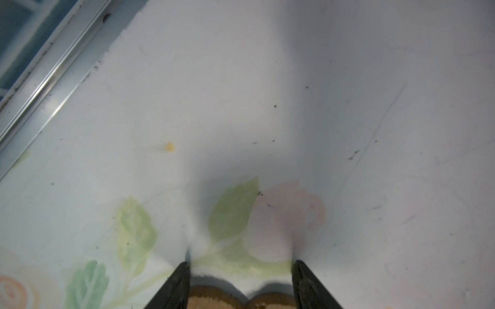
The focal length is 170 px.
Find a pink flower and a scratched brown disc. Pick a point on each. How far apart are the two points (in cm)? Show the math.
Pink flower: at (287, 217), depth ≈ 9.3 cm
Scratched brown disc: at (207, 297), depth ≈ 9.5 cm
Difference in the image plane ≈ 6.0 cm
Depth difference = 9.5 - 9.3 = 0.2 cm
Total distance = √(difference in the image plane² + depth difference²) = √(6.0² + 0.2²) = 6.0 cm
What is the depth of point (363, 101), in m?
0.082
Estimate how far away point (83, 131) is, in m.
0.083
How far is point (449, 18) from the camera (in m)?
0.076
